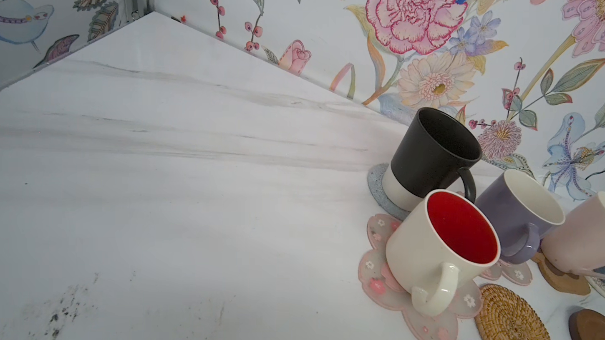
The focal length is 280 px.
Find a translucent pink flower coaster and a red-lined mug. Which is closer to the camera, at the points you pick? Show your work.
Translucent pink flower coaster: at (433, 330), depth ≈ 28.8 cm
Red-lined mug: at (442, 247), depth ≈ 24.9 cm
Compare the depths: 24.9 < 28.8
Closer: red-lined mug
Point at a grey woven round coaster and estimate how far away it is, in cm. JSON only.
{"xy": [377, 170], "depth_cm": 41.7}
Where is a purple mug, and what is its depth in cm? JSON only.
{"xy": [522, 210], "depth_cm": 33.5}
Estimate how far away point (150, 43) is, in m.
0.412
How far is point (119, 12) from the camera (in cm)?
48.1
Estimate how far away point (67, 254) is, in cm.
21.3
